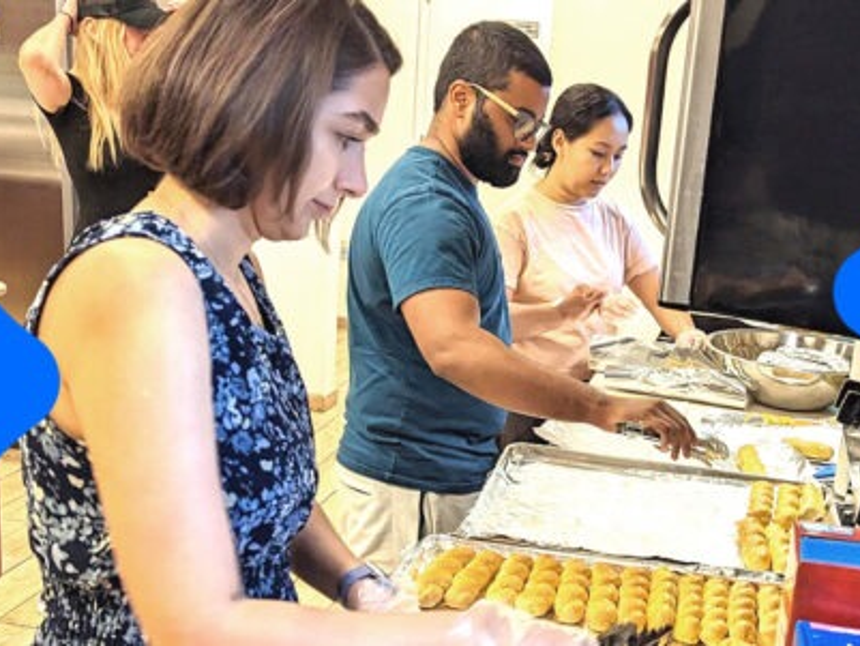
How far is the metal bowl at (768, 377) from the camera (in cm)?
246.7
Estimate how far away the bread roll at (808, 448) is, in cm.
210.6
